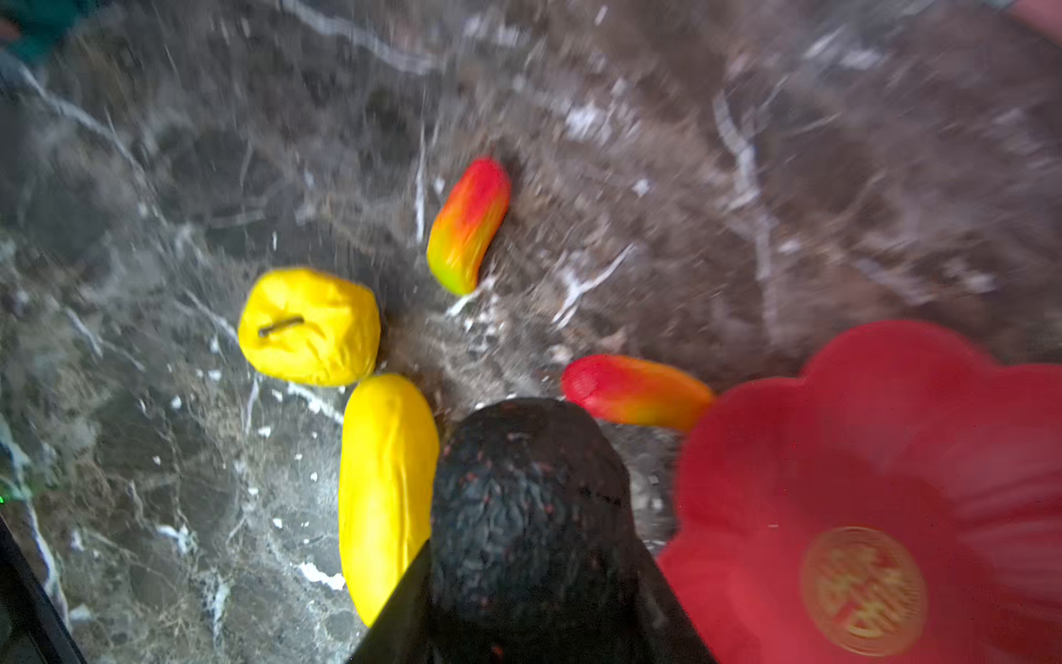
1. How wide is the slim red-to-orange plastic fruit at (470, 217) from the gripper's point of view?
Approx. 0.036 m.
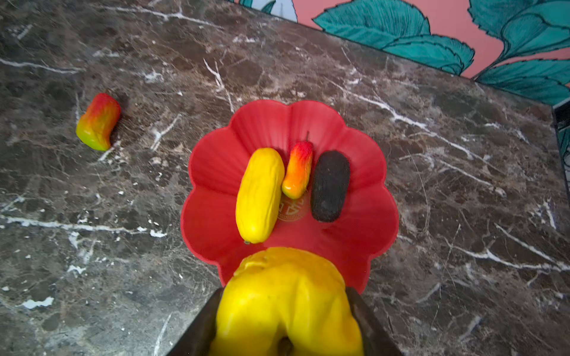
2. How wide is the black fruit at (331, 176) from the gripper's point of view?
Approx. 0.043 m.
